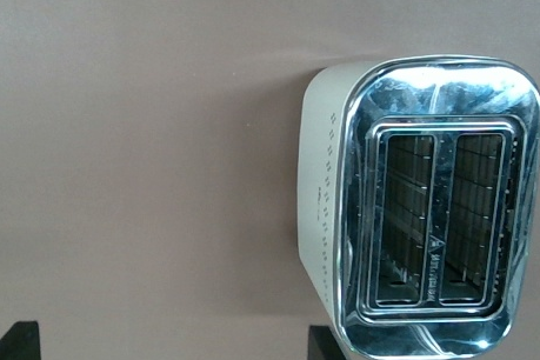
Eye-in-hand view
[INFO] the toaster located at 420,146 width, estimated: 20 cm
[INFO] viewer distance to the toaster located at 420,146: 35 cm
